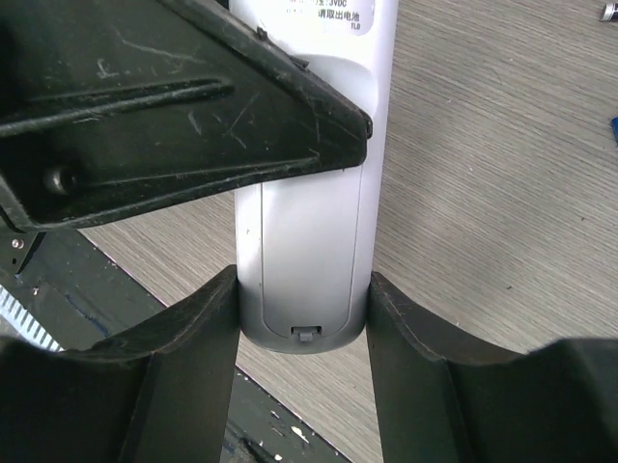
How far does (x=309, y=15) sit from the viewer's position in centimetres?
8.8

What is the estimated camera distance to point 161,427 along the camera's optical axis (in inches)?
2.64

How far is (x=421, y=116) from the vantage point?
0.923 ft

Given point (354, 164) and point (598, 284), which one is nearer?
point (354, 164)

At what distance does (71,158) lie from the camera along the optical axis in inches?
3.47

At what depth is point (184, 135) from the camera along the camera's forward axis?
3.42 inches

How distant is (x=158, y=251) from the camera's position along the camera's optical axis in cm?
34.4

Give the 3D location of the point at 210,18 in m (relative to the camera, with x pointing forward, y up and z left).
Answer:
(0.075, 0.043, 0.020)

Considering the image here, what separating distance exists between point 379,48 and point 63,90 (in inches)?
2.86

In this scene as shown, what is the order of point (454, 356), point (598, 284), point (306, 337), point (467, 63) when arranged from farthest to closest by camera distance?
1. point (467, 63)
2. point (598, 284)
3. point (306, 337)
4. point (454, 356)

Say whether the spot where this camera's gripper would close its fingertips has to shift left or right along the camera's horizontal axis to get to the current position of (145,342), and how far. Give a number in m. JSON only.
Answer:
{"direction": "left", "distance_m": 0.030}

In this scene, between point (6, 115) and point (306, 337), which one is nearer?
point (6, 115)

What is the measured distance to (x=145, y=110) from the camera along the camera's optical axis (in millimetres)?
83

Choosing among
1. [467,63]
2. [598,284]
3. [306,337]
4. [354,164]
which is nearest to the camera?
[354,164]

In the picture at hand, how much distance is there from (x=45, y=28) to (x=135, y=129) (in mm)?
24

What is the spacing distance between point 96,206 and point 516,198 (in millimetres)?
259

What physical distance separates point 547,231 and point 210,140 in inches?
9.77

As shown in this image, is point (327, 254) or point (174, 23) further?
point (327, 254)

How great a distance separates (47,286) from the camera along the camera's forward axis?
14.89 inches

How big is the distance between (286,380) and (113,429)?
0.868 ft

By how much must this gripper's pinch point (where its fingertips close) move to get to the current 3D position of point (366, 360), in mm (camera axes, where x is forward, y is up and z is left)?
(135, -79, -45)

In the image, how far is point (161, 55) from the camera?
0.078m

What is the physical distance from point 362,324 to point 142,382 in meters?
0.084

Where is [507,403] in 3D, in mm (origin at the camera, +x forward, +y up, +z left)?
(47, -21, -24)

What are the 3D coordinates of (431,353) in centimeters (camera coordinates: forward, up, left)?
(6.9, -2.2, -2.2)

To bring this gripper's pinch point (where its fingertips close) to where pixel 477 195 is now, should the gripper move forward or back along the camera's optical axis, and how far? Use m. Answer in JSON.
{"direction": "forward", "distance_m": 0.118}

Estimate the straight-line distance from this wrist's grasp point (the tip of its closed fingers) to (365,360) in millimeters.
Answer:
163
